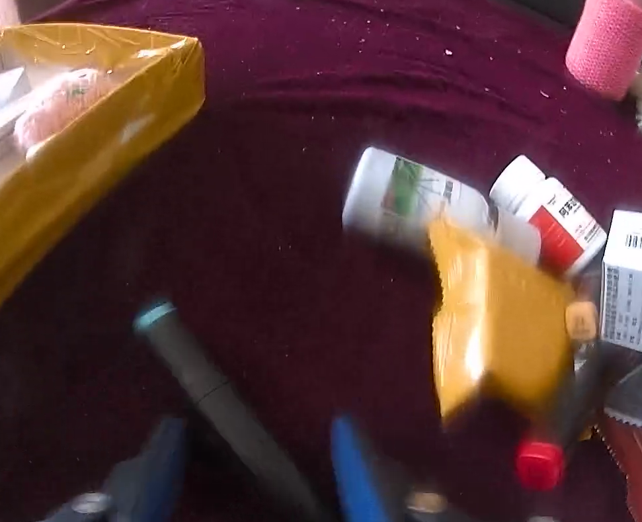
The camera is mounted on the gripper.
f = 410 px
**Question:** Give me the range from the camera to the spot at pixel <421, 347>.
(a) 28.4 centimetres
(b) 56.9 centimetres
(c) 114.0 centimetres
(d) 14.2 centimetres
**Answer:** (d)

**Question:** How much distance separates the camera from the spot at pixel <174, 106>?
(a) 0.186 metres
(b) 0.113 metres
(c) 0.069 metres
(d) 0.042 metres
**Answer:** (a)

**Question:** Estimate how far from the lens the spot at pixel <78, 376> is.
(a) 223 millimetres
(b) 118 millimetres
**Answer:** (b)

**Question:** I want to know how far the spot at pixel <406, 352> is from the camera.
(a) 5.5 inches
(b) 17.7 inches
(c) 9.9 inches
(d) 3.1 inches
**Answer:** (a)

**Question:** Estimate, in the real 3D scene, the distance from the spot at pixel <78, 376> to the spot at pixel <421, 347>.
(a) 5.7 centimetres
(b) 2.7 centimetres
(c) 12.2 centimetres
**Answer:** (c)

